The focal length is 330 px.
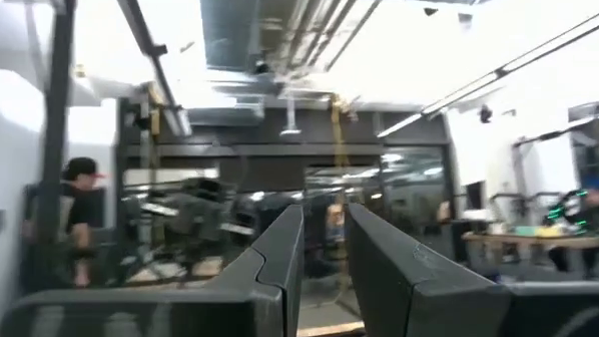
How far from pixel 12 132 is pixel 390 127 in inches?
190.75

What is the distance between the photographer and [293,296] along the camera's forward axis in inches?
2.78

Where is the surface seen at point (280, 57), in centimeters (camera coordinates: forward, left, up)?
(365.4, 20.9, 124.3)

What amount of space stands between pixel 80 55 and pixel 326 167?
336.9 centimetres

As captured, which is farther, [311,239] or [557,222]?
[311,239]

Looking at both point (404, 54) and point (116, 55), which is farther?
point (404, 54)

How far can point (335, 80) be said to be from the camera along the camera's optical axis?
4.246 metres

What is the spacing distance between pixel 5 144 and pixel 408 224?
5.077 m

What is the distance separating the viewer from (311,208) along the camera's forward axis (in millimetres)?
4905

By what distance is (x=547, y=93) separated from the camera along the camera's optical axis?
4.040 meters

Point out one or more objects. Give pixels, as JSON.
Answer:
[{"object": "person", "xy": [78, 228]}]

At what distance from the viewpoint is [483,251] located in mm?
3581

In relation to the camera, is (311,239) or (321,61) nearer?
(321,61)

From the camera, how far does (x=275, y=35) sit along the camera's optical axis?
3.245 meters

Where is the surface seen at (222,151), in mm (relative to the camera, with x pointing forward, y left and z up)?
(4901, 1149, 250)

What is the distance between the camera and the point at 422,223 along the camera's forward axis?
502.6 cm

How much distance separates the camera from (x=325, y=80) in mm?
4220

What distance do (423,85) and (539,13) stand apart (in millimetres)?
1618
